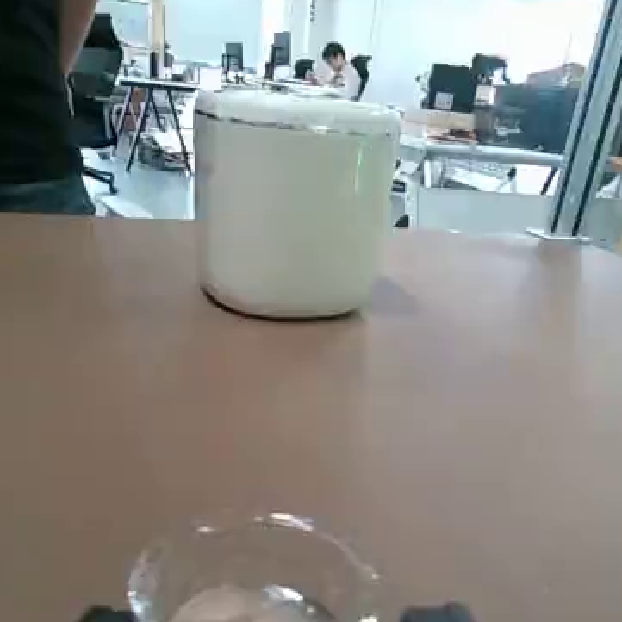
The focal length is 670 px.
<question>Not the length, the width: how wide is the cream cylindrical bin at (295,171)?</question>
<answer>About 0.129 m</answer>
